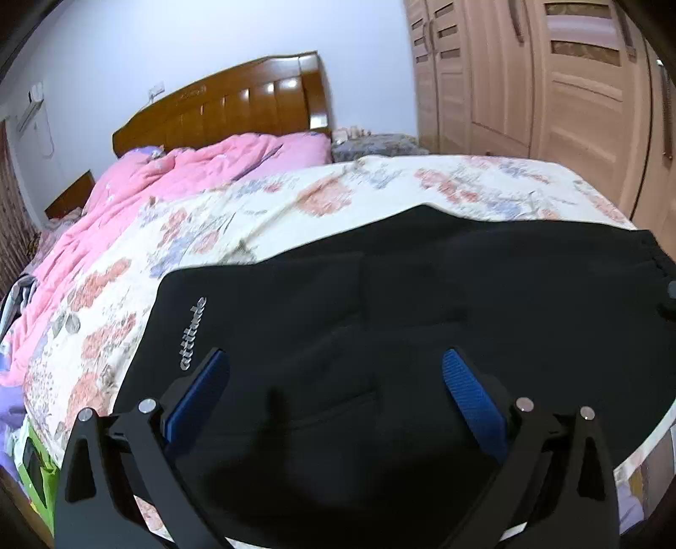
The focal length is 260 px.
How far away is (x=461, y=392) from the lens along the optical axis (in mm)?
93

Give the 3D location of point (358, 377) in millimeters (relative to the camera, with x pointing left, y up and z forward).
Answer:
(-12, -59, 149)

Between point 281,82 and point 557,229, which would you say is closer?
point 557,229

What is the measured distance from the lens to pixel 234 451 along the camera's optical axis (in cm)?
12.2

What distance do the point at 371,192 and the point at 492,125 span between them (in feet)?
2.430

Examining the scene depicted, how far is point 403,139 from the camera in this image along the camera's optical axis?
142.3 cm

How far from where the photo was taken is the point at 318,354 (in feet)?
0.535

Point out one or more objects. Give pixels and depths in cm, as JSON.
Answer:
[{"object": "wooden headboard", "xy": [228, 106], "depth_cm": 128.6}, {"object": "pink duvet", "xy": [177, 177], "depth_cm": 90.3}, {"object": "floral bedspread", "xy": [262, 210], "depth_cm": 37.4}]

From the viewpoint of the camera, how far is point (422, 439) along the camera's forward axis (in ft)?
0.370

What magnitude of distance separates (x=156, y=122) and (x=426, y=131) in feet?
6.230

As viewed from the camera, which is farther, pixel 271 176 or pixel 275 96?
pixel 275 96

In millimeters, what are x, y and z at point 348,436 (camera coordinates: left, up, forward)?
(-6, -86, 125)

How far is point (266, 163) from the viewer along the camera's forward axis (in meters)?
1.010

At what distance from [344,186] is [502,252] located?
0.259 metres

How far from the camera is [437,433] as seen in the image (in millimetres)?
113

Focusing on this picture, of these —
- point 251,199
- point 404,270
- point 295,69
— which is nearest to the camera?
point 404,270

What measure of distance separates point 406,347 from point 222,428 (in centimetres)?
13.0

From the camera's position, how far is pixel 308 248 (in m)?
0.251
